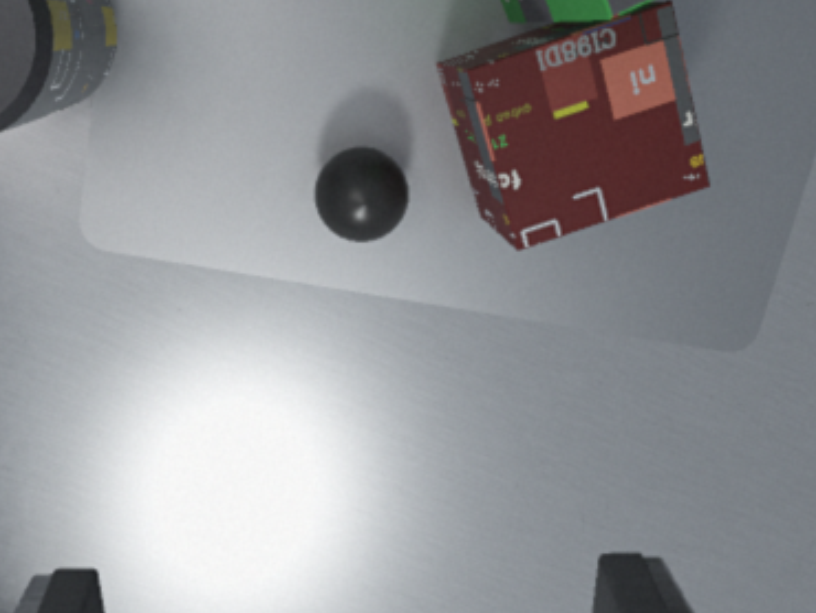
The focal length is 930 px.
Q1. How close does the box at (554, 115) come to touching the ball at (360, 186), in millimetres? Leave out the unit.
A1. 28

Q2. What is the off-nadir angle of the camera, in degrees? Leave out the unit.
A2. 18

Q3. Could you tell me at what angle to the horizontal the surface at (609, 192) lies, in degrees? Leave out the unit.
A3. 0

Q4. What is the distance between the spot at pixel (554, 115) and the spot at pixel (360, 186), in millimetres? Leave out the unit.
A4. 81

